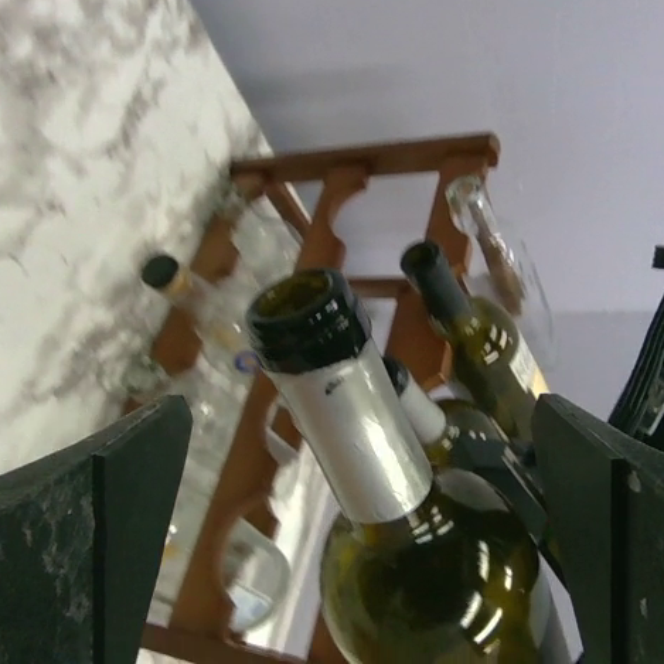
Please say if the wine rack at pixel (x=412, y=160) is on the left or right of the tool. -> right
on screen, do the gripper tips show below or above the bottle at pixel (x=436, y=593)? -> above
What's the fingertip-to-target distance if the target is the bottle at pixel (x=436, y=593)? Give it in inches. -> 2.5
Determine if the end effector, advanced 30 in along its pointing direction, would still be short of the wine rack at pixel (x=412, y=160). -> nope
